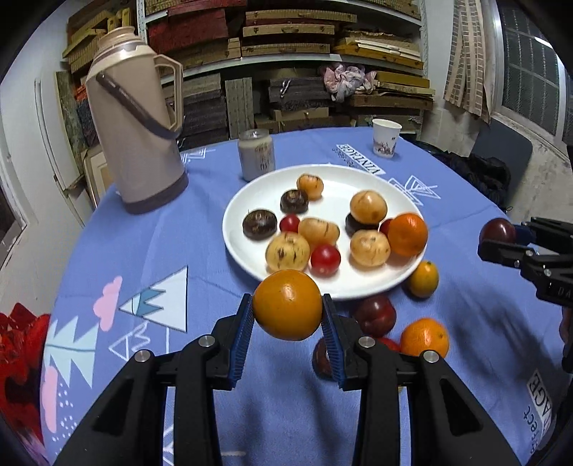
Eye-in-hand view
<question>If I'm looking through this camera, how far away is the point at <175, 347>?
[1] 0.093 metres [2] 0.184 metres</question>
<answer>2</answer>
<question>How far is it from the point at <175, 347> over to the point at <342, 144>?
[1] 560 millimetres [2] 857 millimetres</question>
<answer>1</answer>
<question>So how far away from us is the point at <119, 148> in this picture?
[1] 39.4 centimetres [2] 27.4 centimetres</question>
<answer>2</answer>
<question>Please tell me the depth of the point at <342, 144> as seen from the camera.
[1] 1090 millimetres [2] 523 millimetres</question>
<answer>2</answer>
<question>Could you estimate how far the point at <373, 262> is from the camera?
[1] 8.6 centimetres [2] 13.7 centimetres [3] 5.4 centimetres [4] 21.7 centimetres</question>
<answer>4</answer>
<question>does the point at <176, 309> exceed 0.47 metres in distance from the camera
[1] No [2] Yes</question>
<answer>1</answer>
